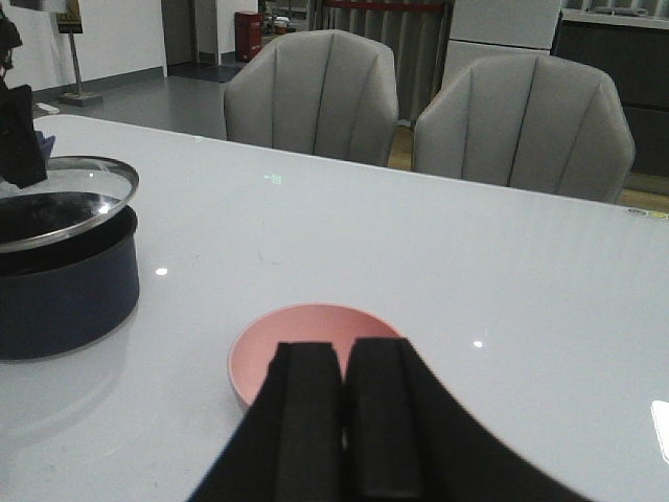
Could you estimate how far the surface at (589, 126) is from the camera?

~115.3 cm.

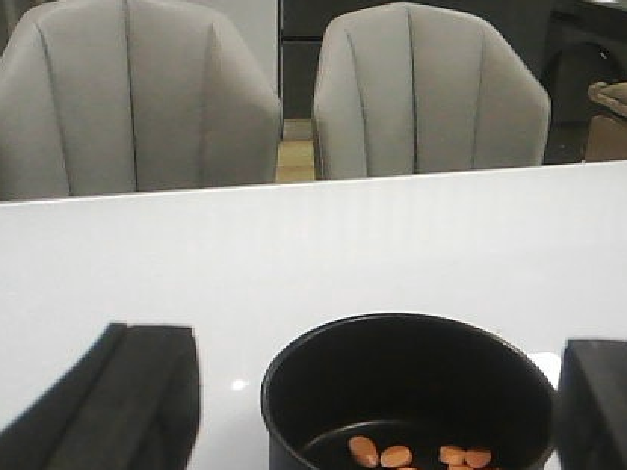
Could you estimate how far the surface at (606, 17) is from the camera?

~212.7 cm.

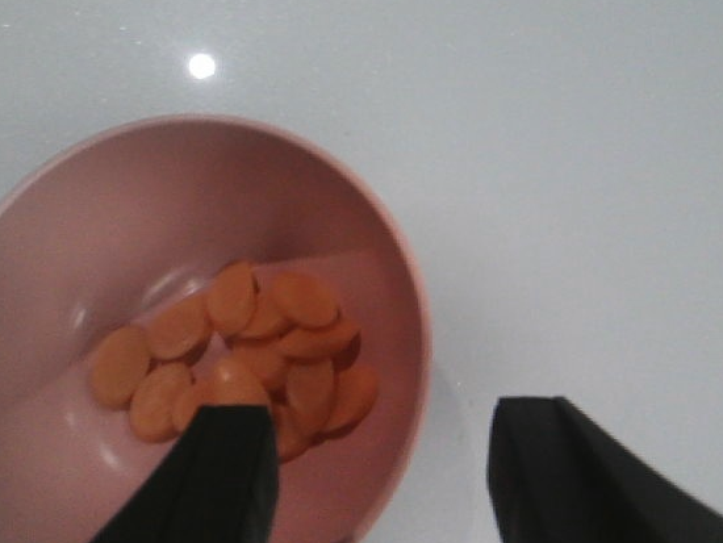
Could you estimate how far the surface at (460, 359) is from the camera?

~24.3 cm.

